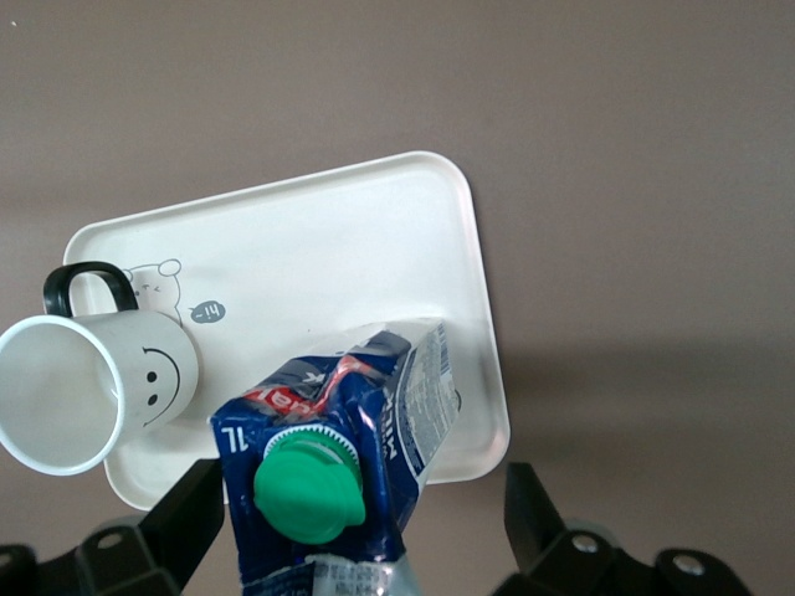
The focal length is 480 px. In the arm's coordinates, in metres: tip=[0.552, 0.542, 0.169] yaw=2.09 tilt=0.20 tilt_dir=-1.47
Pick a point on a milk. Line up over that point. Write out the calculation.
Milk: pixel (373, 410)
Where the gripper would land: (368, 474)
Offset right in the image ≈ 0.005 m
Offset up in the image ≈ 0.026 m
Image right, in the arm's axes = (cos(yaw), sin(yaw)) = (cos(2.09), sin(2.09)) = (-0.496, 0.868)
Image up, in the arm's axes = (-sin(yaw), cos(yaw)) = (-0.868, -0.496)
Move = offset right * image right + offset up * image up = 0.005 * (-0.496, 0.868) + 0.026 * (-0.868, -0.496) = (-0.025, -0.009) m
Goal = tip + move = (0.552, 0.542) + (-0.025, -0.009) = (0.527, 0.533) m
Length of the move = sqrt((-0.025)^2 + (-0.009)^2) = 0.027 m
Lined up to begin with (within 0.02 m)? 0.027 >= 0.02, so no
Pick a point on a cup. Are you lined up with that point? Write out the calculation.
Cup: pixel (93, 391)
Where the gripper would land: (368, 474)
Offset right in the image ≈ -0.245 m
Offset up in the image ≈ -0.012 m, ignoring height (the point only appears above the landing spot because of the viewpoint)
Image right, in the arm's axes = (cos(yaw), sin(yaw)) = (cos(2.09), sin(2.09)) = (-0.496, 0.868)
Image up, in the arm's axes = (-sin(yaw), cos(yaw)) = (-0.868, -0.496)
Move = offset right * image right + offset up * image up = -0.245 * (-0.496, 0.868) + (-0.012) * (-0.868, -0.496) = (0.132, -0.207) m
Goal = tip + move = (0.552, 0.542) + (0.132, -0.207) = (0.684, 0.335) m
Length of the move = sqrt(0.132^2 + (-0.207)^2) = 0.246 m
Lined up (within 0.02 m)? 0.246 >= 0.02, so no
